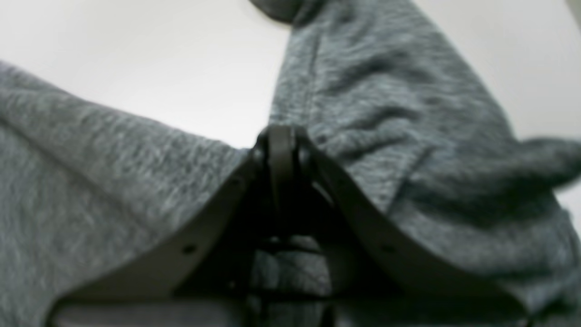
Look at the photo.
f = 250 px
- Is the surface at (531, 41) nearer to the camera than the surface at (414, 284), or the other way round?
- the surface at (414, 284)
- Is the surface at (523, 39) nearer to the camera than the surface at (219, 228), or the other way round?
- the surface at (219, 228)
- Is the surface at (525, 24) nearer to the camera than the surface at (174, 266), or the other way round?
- the surface at (174, 266)
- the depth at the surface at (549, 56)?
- 5.9in
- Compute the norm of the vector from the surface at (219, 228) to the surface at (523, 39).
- 8.3in
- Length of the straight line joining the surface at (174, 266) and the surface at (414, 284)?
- 1.9in
